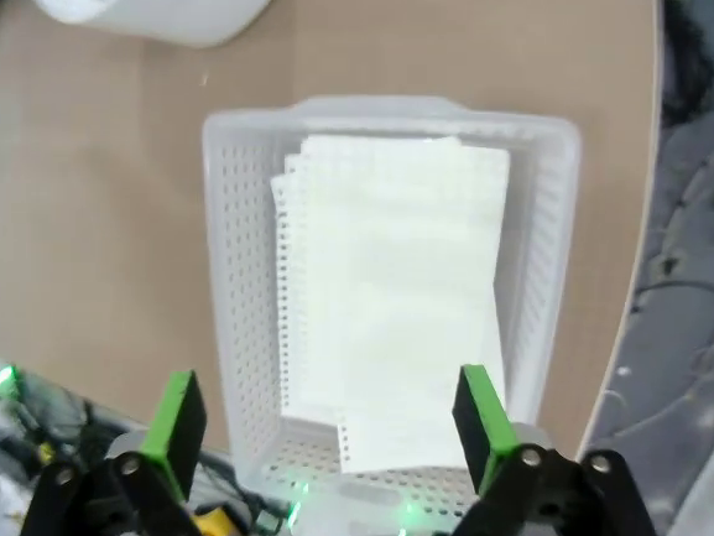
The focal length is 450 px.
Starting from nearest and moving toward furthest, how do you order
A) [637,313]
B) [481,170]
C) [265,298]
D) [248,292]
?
[481,170] < [248,292] < [265,298] < [637,313]

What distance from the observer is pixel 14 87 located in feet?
1.245

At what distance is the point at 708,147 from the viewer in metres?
0.913

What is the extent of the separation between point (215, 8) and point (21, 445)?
43.57 inches

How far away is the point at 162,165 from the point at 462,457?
351 millimetres

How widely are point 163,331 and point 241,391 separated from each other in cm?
13.2

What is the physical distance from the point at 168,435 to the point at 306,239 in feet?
0.794

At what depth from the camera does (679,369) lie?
1.089m

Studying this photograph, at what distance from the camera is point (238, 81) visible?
1.043ft

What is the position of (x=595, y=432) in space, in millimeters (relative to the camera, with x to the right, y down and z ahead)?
(752, 519, 1213)

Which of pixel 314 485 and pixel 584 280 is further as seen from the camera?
pixel 314 485

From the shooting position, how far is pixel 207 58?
319mm

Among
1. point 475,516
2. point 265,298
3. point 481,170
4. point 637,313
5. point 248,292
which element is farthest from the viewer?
point 637,313

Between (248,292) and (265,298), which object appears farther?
(265,298)

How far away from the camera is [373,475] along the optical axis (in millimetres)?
346

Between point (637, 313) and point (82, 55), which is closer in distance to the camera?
point (82, 55)

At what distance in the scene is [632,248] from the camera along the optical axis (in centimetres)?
28.0

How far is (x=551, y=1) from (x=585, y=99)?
7.3 cm

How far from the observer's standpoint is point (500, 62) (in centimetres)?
27.0

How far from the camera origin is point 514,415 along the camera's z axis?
0.294 metres

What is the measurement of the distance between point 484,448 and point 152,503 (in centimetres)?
7.8

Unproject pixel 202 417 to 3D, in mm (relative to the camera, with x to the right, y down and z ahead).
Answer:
(-49, 47, 130)

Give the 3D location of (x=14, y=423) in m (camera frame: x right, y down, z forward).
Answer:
(-0.736, 0.329, 0.718)
